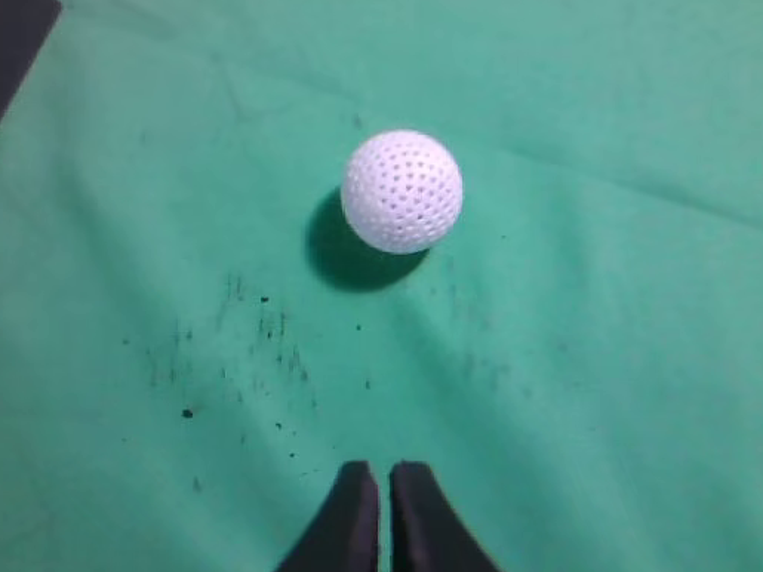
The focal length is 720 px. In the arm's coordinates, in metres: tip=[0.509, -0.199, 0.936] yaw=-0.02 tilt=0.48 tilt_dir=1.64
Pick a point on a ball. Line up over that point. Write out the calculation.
Ball: pixel (400, 190)
Going straight down, the gripper lands at: (388, 395)
Error right in the image ~ 0.005 m
Error up in the image ~ 0.068 m
Image right, in the arm's axes = (cos(yaw), sin(yaw)) = (cos(-0.02), sin(-0.02)) = (1.000, -0.020)
Image up, in the arm's axes = (-sin(yaw), cos(yaw)) = (0.020, 1.000)
Move = error right * image right + error up * image up = 0.005 * (1.000, -0.020) + 0.068 * (0.020, 1.000) = (0.006, 0.068) m
New position = tip + move = (0.509, -0.199) + (0.006, 0.068) = (0.515, -0.131) m
Length of the move = sqrt(0.006**2 + 0.068**2) = 0.068 m
Lined up before moving (within 0.02 m)? 0.068 >= 0.02, so no
